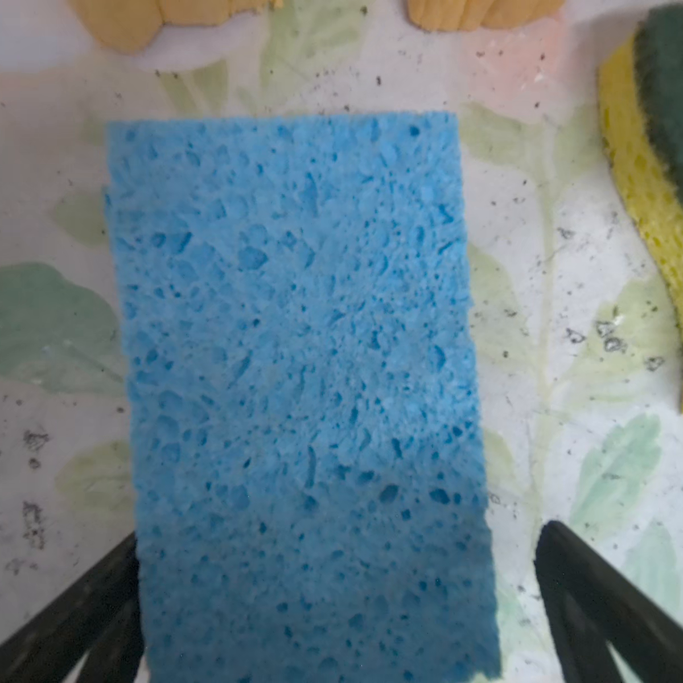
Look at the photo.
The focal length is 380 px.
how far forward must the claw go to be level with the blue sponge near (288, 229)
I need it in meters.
0.021 m
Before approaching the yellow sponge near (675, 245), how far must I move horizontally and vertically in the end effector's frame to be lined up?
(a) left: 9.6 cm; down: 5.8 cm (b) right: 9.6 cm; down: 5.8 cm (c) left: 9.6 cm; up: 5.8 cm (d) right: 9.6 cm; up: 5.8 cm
(d) right: 9.6 cm; up: 5.8 cm
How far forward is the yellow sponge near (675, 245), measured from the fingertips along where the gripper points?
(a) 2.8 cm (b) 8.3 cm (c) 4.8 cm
(c) 4.8 cm
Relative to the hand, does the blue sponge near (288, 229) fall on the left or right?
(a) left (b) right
(a) left
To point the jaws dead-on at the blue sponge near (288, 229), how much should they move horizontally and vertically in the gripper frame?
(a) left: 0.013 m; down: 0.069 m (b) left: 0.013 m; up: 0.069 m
(b) left: 0.013 m; up: 0.069 m
